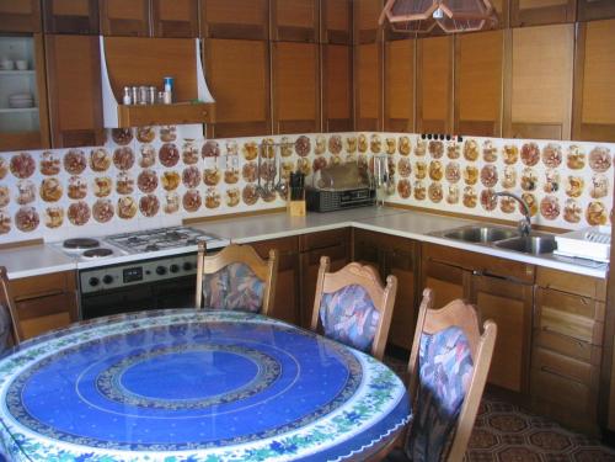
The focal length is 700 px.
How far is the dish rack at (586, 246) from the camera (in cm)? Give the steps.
Endpoints: (556, 244), (610, 244)
True size ≈ 27.4 cm
Size in the image = 610 − 556 = 54 px
Distance = focal length × true size / size in the image = 700 × 27.4 / 54 = 355.2 cm
